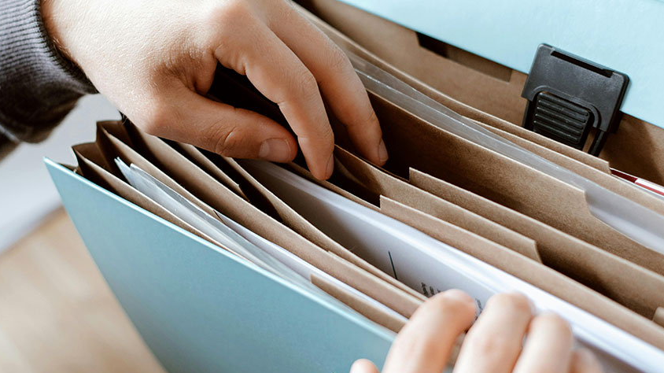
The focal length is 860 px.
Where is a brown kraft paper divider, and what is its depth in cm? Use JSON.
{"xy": [285, 235], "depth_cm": 34.3}
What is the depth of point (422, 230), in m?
0.346
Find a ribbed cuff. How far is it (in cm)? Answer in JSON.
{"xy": [15, 45], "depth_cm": 45.2}
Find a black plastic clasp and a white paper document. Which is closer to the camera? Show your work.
Black plastic clasp: pixel (572, 98), depth ≈ 40.1 cm
White paper document: pixel (241, 238), depth ≈ 34.6 cm
Compare the depths: 34.6 < 40.1
Closer: white paper document
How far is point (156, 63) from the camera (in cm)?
39.0
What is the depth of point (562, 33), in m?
0.403
